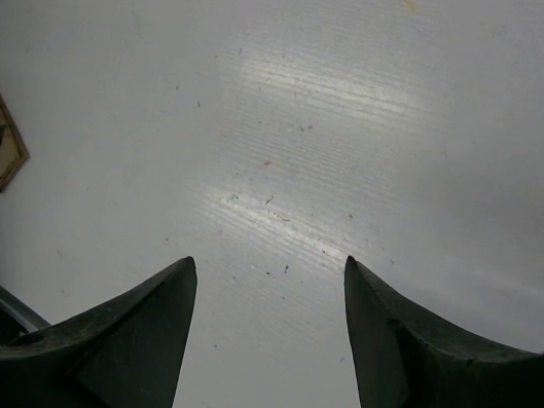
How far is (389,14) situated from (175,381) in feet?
0.784

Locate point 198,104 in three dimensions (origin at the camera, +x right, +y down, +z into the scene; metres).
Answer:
(-0.058, -0.079, 0.327)

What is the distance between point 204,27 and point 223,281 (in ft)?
0.656

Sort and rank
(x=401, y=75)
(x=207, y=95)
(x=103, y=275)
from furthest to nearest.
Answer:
(x=103, y=275) → (x=207, y=95) → (x=401, y=75)

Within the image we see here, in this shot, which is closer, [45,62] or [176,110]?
[176,110]

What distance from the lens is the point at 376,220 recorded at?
0.263 m

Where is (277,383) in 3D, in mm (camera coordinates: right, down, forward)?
(4, 139, 307)

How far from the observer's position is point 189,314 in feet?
0.452

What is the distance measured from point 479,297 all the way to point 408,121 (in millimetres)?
115

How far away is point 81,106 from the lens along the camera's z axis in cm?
39.3

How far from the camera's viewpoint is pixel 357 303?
0.391ft

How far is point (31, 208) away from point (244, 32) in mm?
308

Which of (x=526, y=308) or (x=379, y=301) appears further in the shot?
(x=526, y=308)

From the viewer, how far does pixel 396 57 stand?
25.1 cm

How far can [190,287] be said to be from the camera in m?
0.140

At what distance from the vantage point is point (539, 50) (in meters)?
0.215

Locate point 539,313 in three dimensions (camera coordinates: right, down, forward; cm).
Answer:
(15.1, 6.2, 22.1)

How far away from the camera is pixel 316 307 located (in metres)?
0.287

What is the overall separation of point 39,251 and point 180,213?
20.6cm

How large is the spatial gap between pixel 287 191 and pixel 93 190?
209 mm

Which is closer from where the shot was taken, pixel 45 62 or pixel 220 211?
pixel 220 211

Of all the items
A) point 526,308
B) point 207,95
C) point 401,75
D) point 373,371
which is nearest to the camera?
point 373,371

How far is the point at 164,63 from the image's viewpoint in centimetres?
34.1
